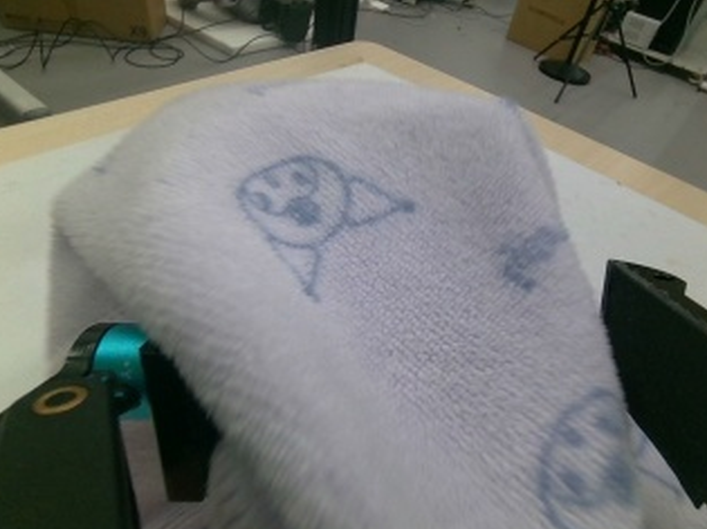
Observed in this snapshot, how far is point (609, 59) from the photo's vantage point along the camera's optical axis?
2.771m

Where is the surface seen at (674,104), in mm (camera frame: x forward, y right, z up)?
(2378, 1654, 828)

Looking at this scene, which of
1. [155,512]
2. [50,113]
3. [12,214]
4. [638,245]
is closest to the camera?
[155,512]

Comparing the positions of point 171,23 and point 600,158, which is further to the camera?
point 171,23

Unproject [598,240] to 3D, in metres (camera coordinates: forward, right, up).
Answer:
(0.298, 0.155, 0.015)

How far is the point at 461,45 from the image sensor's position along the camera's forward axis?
252.3 cm

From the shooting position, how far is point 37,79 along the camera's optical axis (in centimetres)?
165.1

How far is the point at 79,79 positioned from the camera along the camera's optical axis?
169.2 centimetres

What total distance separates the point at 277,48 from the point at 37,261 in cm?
210.1

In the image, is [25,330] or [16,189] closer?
[25,330]

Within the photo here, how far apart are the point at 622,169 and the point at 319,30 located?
1.034 meters

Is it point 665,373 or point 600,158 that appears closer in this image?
point 665,373

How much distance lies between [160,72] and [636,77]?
7.982ft

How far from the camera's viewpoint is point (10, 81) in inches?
58.20

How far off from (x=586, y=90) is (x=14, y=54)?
2.390 m

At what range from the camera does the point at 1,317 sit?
0.667ft

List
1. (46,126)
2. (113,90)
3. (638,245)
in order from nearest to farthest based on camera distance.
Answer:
(638,245) → (46,126) → (113,90)

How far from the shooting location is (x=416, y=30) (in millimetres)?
2616

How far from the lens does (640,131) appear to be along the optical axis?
2.062 meters

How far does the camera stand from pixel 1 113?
1.478 meters

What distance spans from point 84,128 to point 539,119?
38.4 centimetres

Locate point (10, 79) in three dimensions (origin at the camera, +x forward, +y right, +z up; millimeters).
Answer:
(1486, -994, 539)

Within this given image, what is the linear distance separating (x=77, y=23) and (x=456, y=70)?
5.134 feet
